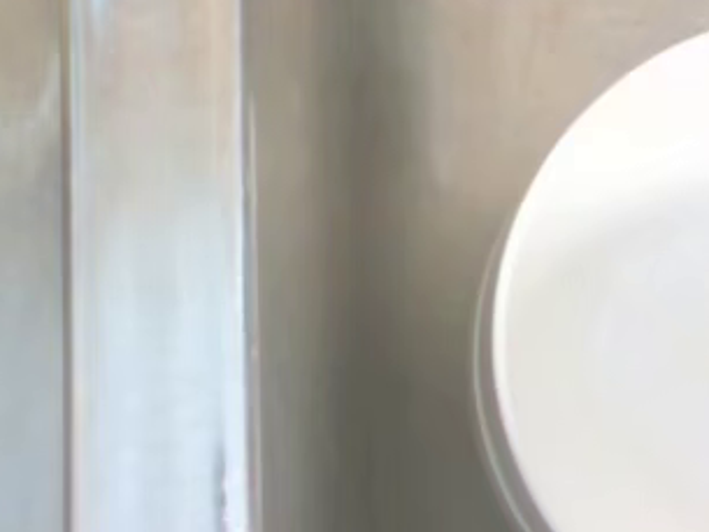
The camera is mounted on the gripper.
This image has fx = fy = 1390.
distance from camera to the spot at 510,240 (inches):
11.9
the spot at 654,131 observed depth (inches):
12.1
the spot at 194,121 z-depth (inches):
8.5
